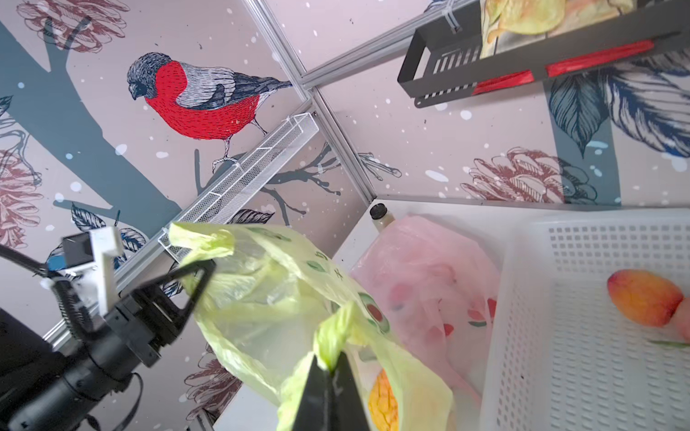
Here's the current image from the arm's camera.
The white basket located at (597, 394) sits 42.8 cm from the camera.
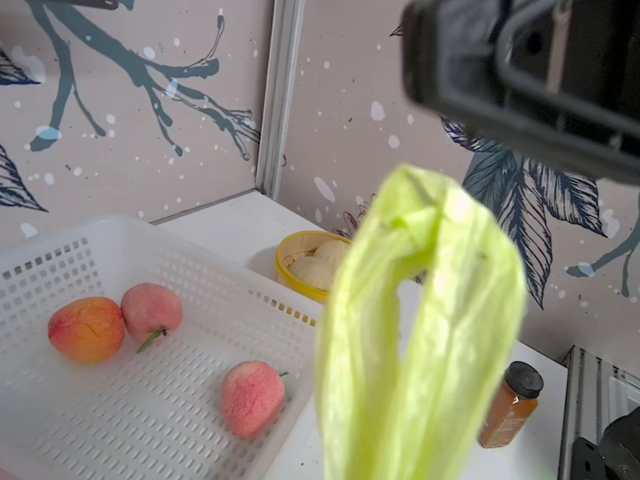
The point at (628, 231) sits 56.8 cm from the camera.
